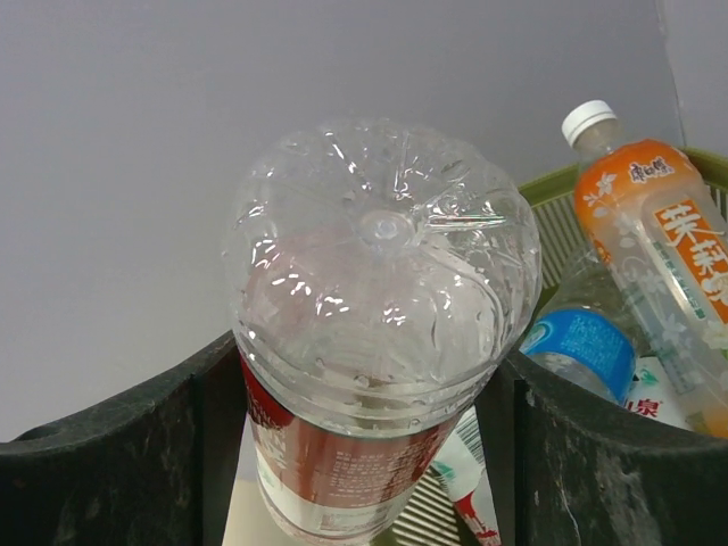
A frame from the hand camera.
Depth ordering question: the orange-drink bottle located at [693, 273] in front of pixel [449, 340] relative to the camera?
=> No.
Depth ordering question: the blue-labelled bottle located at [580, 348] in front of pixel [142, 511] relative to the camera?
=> No.
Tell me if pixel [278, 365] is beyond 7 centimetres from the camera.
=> Yes.
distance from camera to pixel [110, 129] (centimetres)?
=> It's 35.2 centimetres away.
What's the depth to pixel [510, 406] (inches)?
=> The depth is 4.0 inches.
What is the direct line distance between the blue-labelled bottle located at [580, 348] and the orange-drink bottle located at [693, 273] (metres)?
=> Straight line: 0.063 metres.
